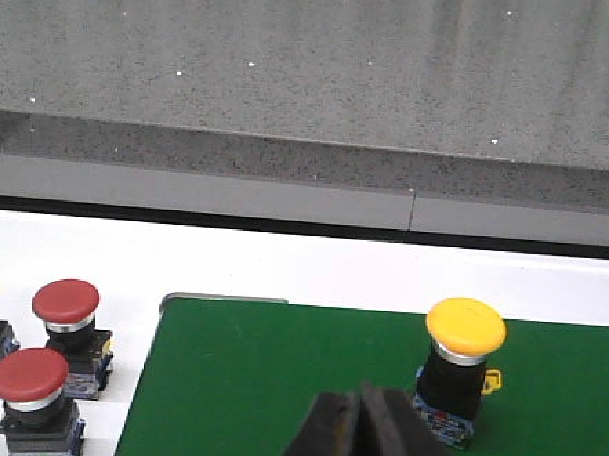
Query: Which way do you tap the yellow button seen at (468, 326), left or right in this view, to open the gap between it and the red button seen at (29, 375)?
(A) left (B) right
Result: (B)
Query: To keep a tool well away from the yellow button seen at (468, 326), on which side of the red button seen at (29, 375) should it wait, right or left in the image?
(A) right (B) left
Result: (B)
